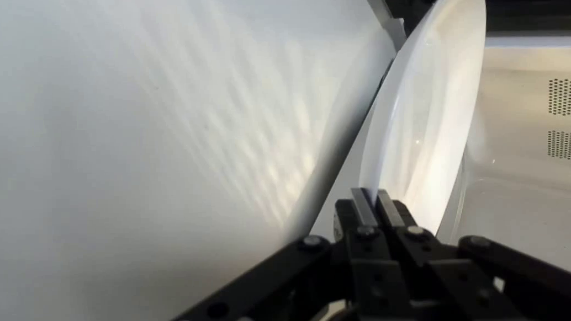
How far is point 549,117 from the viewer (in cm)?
39.2

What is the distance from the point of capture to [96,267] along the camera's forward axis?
0.21m

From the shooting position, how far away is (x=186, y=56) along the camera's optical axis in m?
0.23

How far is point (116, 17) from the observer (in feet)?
0.63

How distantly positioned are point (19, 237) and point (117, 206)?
0.152 feet

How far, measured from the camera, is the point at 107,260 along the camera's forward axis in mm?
213

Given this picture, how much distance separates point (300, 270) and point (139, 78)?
15.1cm

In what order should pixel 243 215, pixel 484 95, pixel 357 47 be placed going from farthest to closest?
pixel 484 95 → pixel 357 47 → pixel 243 215

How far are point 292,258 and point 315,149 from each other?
0.23 metres

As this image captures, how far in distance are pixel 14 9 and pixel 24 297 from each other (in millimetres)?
133

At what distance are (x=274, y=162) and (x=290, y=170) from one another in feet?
0.07

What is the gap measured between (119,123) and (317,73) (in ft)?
0.56

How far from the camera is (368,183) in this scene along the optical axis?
17.0 centimetres

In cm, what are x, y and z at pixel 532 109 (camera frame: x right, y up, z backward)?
(26.0, 5.4, -39.4)

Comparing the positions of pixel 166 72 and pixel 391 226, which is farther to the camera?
pixel 166 72

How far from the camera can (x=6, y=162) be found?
0.559 feet

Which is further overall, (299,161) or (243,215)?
(299,161)

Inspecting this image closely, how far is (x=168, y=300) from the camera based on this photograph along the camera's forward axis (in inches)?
9.81

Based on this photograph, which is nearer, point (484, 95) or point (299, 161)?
point (299, 161)

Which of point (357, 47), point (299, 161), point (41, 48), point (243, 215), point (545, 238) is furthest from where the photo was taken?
point (545, 238)

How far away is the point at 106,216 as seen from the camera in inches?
8.19

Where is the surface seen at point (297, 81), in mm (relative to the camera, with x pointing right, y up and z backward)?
(10, 62, -301)

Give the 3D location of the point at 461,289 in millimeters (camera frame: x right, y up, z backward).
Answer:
(42, -31, -89)
